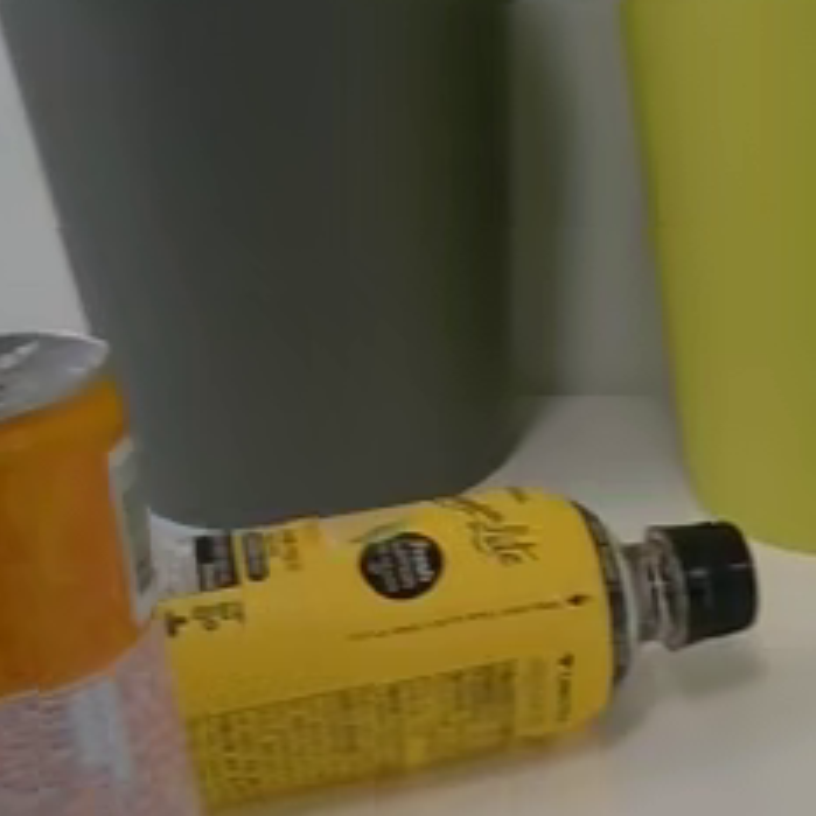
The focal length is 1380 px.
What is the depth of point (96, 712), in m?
0.219
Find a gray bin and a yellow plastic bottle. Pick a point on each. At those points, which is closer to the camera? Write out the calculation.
Gray bin: at (278, 152), depth ≈ 46.1 cm
Yellow plastic bottle: at (295, 656), depth ≈ 31.2 cm
Compare the depths: 31.2 < 46.1
Closer to the camera: yellow plastic bottle
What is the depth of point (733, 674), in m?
0.383
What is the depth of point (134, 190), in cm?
47.1
